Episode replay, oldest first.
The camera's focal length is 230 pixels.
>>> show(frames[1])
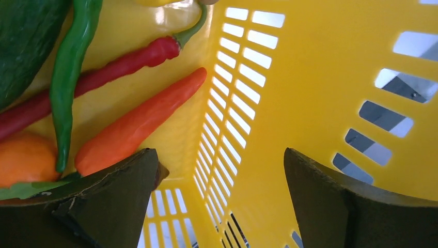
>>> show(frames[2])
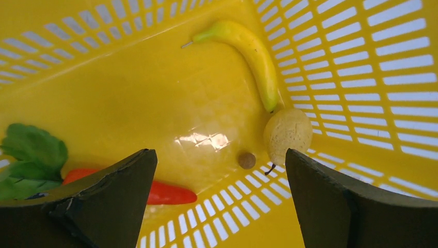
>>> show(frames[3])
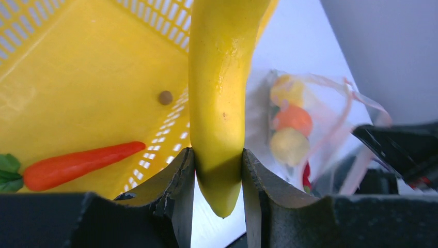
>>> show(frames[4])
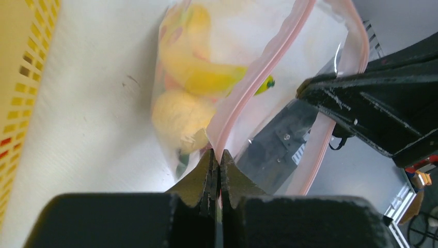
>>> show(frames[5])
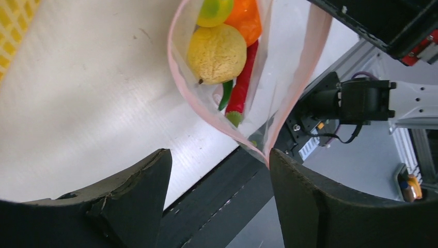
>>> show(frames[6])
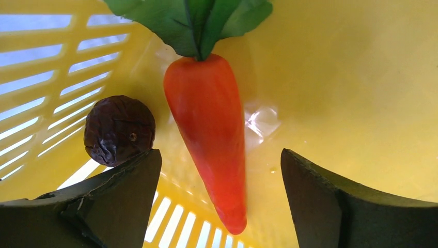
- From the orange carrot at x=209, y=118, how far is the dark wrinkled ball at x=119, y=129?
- 2.5 inches
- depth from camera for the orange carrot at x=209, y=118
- 5.3 inches
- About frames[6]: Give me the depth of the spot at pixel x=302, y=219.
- 4.2 inches
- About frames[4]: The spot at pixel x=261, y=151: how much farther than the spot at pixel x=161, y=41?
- 5.1 inches
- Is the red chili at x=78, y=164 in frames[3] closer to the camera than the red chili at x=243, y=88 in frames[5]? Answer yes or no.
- no
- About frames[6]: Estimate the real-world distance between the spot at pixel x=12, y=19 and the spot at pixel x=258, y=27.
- 4.6 inches
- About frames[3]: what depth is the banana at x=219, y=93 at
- 4.6 inches
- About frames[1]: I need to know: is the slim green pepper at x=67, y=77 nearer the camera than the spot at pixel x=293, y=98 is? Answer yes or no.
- no
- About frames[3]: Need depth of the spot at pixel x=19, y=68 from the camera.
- 14.0 inches
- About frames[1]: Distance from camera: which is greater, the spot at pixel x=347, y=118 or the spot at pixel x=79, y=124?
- the spot at pixel x=79, y=124
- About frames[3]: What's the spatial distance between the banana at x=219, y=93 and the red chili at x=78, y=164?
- 12.7 inches
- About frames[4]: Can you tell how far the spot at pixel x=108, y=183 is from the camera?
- 14.2 inches
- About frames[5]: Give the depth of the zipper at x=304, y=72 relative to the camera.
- 6.2 inches
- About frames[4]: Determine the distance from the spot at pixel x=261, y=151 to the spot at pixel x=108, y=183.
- 11.6 inches
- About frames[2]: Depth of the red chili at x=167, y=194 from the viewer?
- 12.4 inches
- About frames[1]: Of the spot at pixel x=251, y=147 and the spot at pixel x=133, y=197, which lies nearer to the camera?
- the spot at pixel x=133, y=197
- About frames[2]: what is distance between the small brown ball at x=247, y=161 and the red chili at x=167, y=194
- 5.0 inches
